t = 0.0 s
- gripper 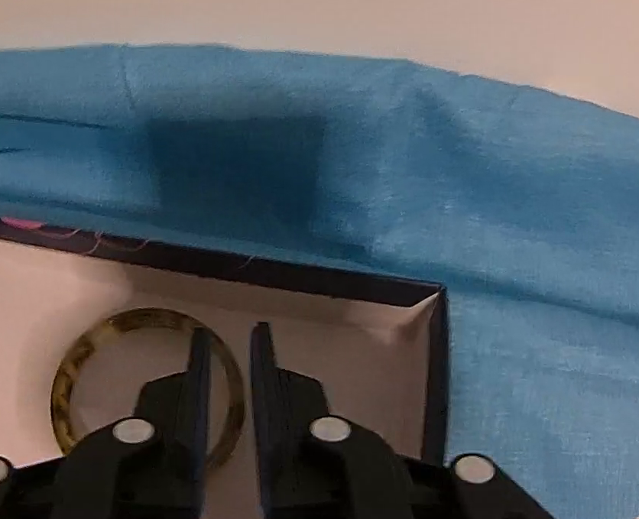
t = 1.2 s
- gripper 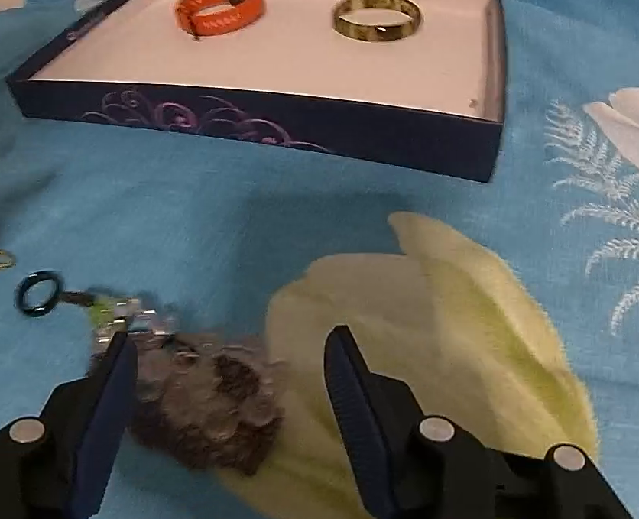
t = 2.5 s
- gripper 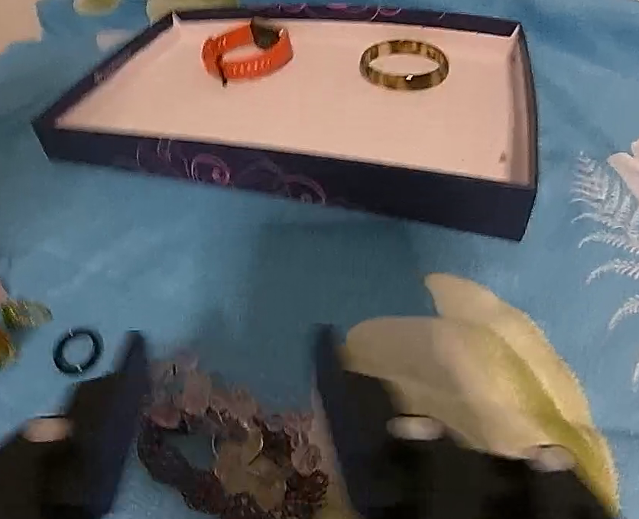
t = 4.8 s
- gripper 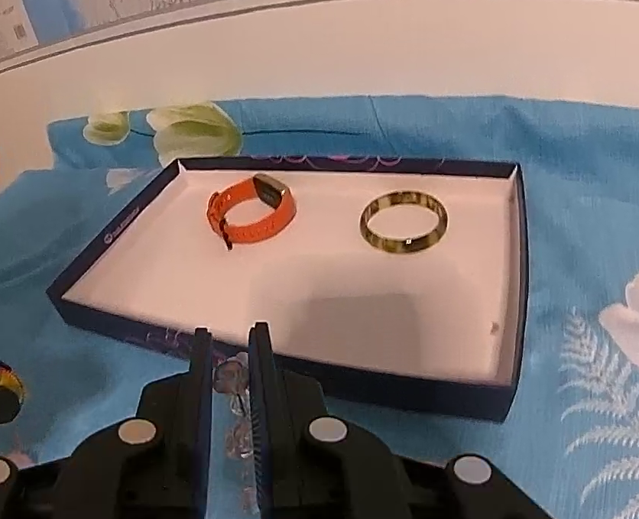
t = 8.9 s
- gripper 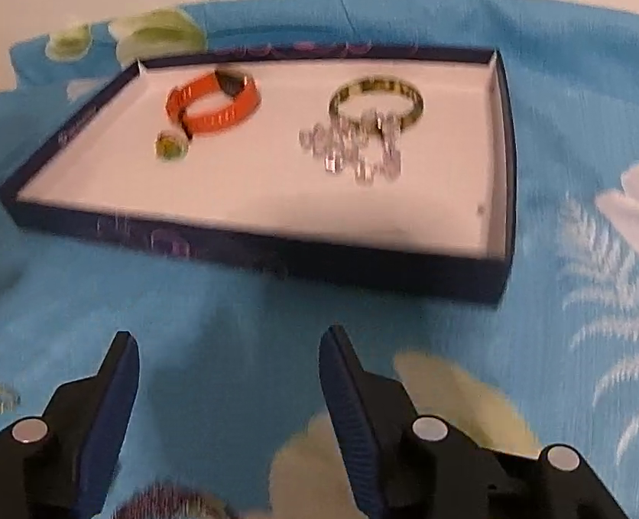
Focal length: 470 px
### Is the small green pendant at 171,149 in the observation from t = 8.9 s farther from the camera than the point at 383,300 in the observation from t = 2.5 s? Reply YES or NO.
YES

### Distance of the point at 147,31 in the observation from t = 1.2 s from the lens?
about 32.0cm

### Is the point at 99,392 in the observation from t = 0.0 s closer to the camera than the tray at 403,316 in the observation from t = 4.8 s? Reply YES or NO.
YES

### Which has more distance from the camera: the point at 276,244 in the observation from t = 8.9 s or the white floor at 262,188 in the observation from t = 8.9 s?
the white floor at 262,188 in the observation from t = 8.9 s

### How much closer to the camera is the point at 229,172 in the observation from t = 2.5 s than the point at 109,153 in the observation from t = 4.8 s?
31.3cm

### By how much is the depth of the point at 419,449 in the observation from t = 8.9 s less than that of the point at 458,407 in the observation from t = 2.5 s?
7.7cm

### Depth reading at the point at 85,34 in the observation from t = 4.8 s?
about 47.0cm

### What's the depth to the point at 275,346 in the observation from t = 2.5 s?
about 17.9cm

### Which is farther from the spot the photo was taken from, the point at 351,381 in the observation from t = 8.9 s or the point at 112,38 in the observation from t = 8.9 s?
the point at 112,38 in the observation from t = 8.9 s

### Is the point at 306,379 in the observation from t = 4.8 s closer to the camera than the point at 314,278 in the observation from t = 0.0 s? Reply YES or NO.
YES

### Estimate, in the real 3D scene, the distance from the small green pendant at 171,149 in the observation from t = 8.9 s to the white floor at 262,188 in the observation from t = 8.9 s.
about 7.9cm

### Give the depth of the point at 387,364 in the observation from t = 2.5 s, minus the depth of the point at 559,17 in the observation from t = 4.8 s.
-13.8cm

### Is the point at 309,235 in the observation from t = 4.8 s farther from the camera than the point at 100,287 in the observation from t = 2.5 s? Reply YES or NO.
YES

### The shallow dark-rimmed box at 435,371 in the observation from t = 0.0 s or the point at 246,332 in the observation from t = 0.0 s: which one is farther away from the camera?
the point at 246,332 in the observation from t = 0.0 s

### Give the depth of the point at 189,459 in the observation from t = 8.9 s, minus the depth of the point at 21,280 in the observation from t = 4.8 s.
-19.1cm

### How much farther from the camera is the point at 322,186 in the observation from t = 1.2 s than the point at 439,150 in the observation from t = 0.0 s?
2.7cm

